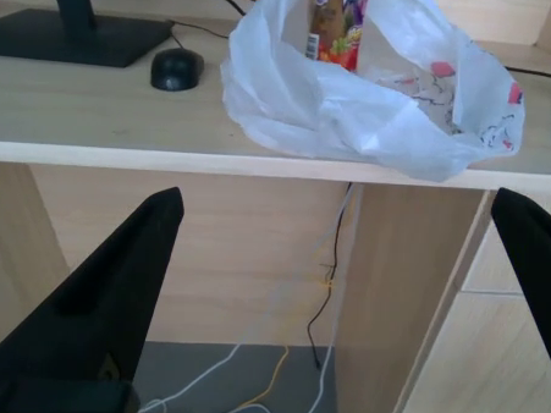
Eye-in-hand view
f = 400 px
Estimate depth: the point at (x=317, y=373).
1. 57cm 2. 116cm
2. 116cm
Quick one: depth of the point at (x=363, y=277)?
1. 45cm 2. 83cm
2. 83cm
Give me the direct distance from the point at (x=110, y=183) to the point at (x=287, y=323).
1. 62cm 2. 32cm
1. 62cm
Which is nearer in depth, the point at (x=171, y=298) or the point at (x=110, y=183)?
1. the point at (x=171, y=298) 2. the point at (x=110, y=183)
2. the point at (x=110, y=183)
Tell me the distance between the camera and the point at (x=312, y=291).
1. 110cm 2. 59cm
1. 110cm
